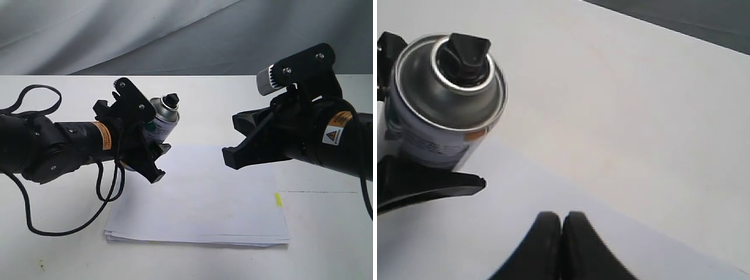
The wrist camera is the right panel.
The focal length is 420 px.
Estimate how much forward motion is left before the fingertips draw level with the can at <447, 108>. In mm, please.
~97 millimeters
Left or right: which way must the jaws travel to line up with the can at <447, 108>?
left
